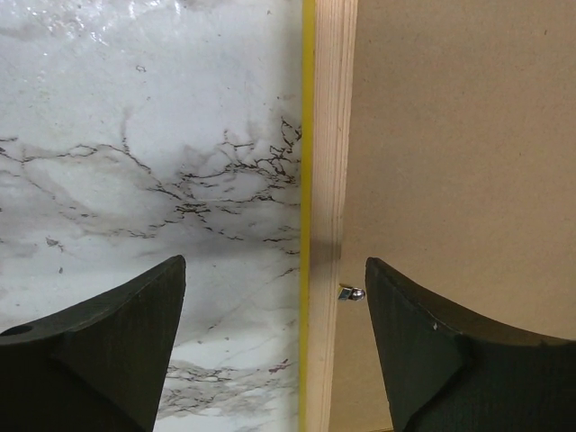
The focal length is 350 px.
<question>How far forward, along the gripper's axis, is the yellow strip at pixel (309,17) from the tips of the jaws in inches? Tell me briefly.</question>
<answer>2.3 inches forward.</answer>
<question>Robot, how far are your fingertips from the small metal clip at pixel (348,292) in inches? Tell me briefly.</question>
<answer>It measures 2.0 inches.</answer>
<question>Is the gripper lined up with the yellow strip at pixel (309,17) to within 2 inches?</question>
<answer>No</answer>
